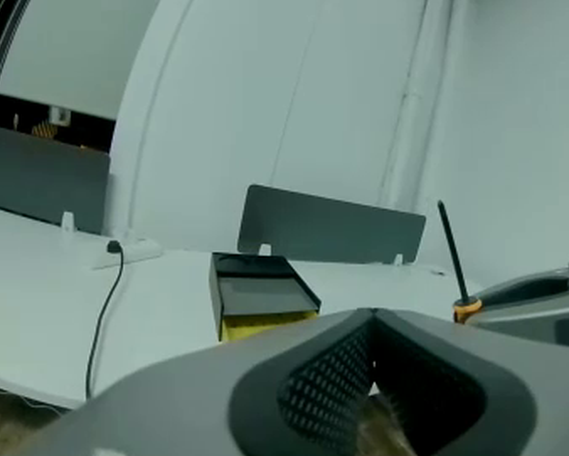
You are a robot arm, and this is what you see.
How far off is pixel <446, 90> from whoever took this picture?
0.987 m

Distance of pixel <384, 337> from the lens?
0.097 m

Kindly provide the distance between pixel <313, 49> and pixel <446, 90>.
0.732 m

